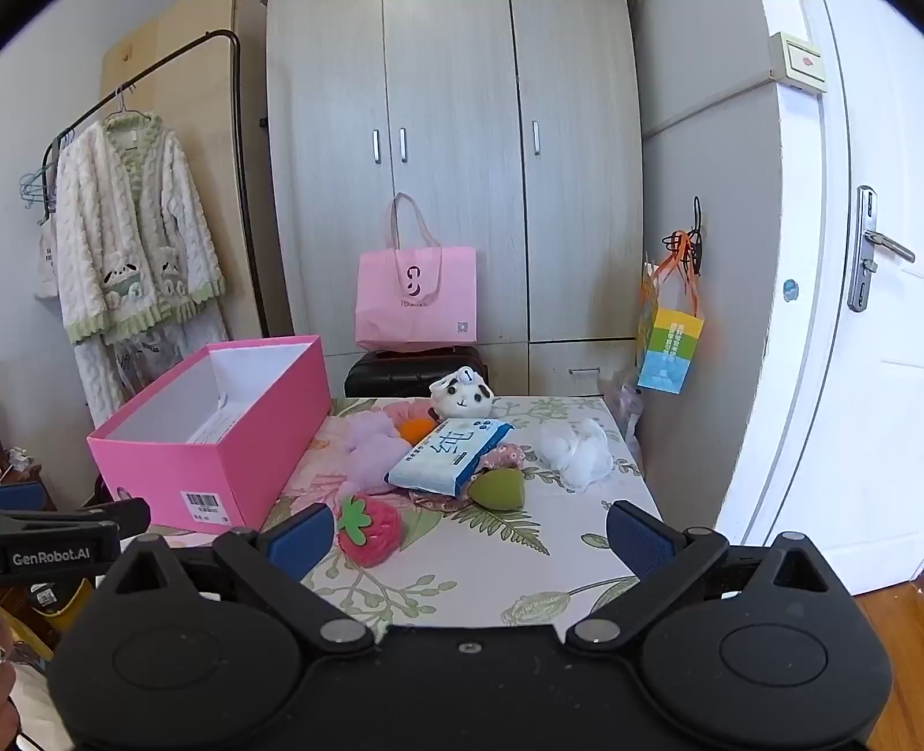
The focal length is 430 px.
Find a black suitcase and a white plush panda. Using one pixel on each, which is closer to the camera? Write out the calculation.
Black suitcase: at (383, 374), depth ~ 106.3 cm
White plush panda: at (460, 394), depth ~ 50.0 cm
Comparison: 50.0 < 106.3
Answer: white plush panda
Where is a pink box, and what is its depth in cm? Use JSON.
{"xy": [184, 447], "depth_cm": 31.3}
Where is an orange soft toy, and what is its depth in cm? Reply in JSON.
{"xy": [418, 428], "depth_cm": 47.1}
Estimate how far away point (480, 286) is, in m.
1.16
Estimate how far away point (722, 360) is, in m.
0.72
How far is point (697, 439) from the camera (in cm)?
84.7
